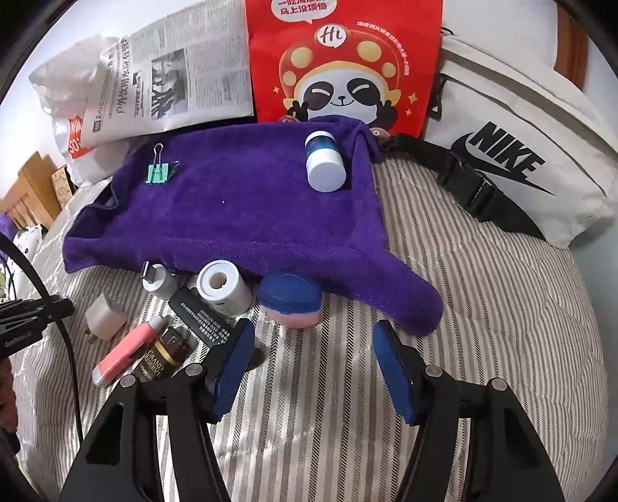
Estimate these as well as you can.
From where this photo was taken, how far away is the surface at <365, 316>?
6.1 inches
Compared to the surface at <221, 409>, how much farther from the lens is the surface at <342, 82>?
6.3 inches
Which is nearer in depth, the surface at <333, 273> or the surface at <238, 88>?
the surface at <333, 273>
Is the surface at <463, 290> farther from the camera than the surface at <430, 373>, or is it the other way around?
the surface at <463, 290>
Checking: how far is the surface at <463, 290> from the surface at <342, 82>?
10.2 inches
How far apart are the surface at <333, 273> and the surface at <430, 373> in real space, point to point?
3.4 inches
